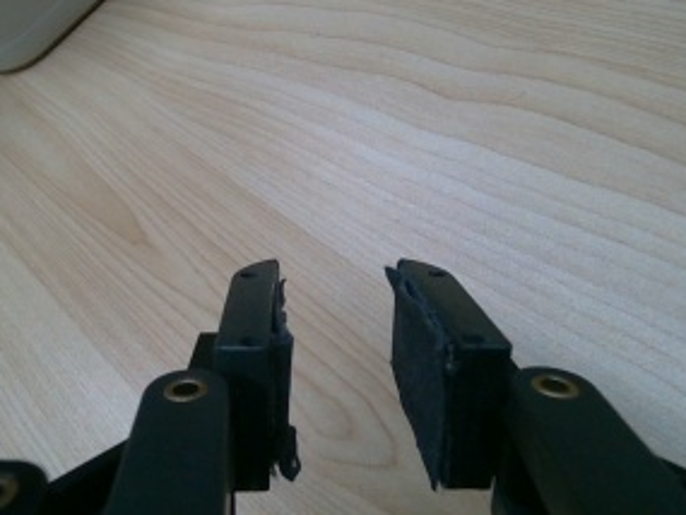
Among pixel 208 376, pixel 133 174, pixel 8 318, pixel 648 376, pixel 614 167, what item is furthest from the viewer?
pixel 133 174

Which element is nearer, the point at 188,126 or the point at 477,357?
the point at 477,357

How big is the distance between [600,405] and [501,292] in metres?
0.09

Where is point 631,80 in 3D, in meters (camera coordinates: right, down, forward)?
(0.092, -0.057, 0.178)

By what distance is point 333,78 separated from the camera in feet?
0.68

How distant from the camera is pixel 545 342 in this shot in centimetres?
14.4

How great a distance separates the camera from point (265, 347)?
7.2cm

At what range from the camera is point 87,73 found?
249 millimetres

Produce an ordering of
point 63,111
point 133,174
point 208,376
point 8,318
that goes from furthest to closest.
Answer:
point 63,111, point 133,174, point 8,318, point 208,376

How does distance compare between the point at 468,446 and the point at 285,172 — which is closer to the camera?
the point at 468,446

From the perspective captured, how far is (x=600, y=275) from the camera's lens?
0.15 metres

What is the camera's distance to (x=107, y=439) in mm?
155

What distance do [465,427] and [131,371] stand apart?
0.12 m

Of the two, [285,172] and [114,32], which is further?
[114,32]

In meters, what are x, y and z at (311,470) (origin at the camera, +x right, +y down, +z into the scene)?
(-0.009, 0.058, 0.140)

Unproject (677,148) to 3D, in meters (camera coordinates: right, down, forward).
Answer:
(0.097, -0.032, 0.163)

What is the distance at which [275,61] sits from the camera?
22.1cm

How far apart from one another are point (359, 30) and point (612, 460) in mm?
198

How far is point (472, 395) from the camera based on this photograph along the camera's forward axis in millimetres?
75

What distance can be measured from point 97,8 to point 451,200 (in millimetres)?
231

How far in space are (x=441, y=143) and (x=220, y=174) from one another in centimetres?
8.2

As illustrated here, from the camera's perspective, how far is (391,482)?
5.32 inches
